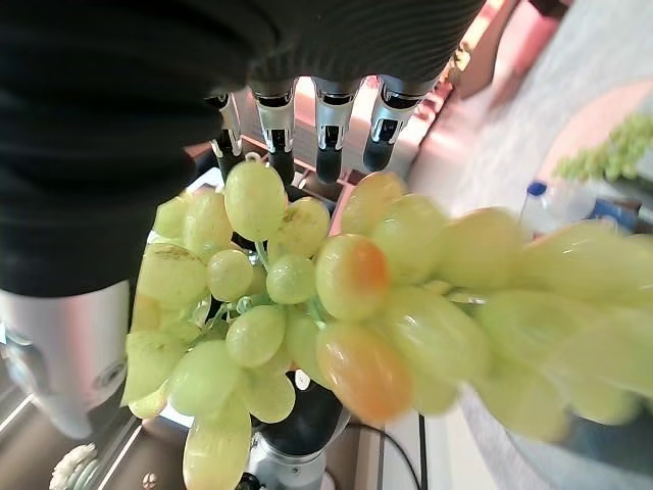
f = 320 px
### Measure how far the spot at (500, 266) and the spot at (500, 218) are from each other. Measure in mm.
17 mm.

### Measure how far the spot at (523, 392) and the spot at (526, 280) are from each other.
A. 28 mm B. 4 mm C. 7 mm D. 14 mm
A. 28 mm

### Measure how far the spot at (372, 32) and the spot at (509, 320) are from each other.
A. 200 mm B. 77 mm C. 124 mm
B. 77 mm

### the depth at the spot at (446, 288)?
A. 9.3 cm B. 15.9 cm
A. 9.3 cm

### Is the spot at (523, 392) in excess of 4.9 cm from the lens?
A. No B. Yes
B. Yes

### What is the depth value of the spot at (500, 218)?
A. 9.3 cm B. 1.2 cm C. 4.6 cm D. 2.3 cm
A. 9.3 cm

